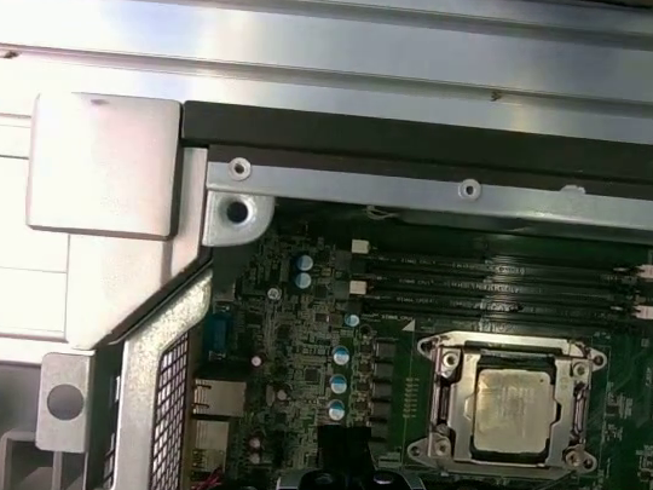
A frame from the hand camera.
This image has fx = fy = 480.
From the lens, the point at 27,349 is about 0.259 meters away.
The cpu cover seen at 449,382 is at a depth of 0.251 meters.
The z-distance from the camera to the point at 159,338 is 0.116 meters.
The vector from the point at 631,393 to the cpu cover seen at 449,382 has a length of 0.101 meters.
